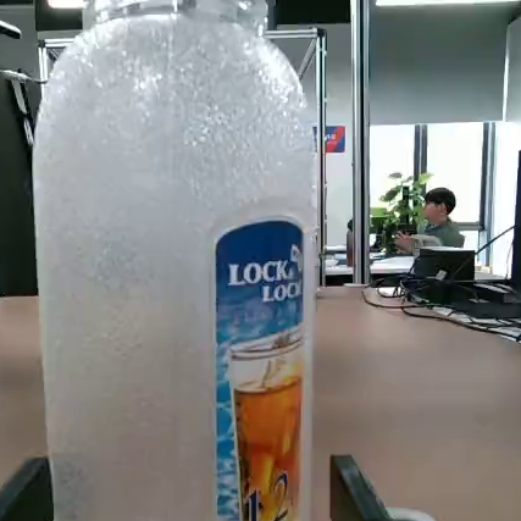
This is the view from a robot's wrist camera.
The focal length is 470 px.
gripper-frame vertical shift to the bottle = 53 mm up.
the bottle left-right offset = 5 mm to the left.
